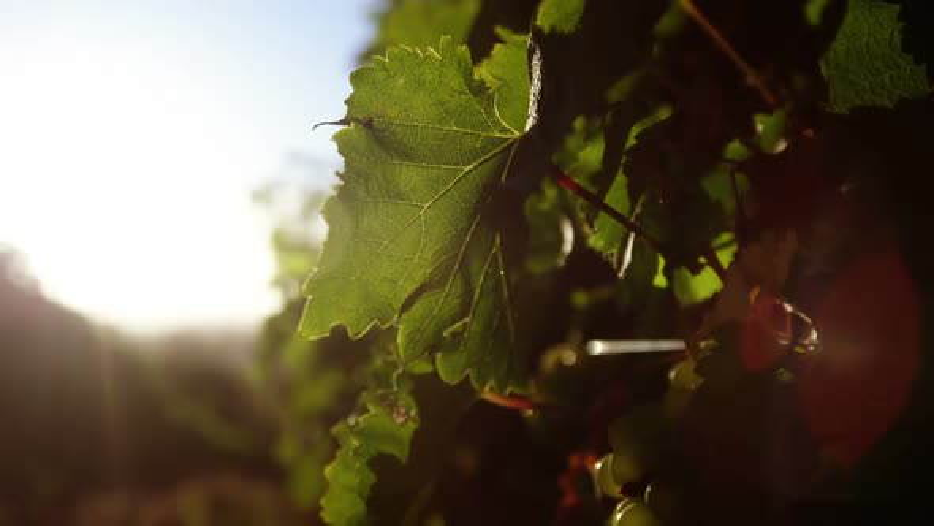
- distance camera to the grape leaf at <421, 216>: 14.5 inches
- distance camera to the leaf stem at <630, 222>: 14.4 inches
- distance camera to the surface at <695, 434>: 12.8 inches
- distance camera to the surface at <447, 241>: 14.7 inches
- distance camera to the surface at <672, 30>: 17.6 inches
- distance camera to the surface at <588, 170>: 16.1 inches
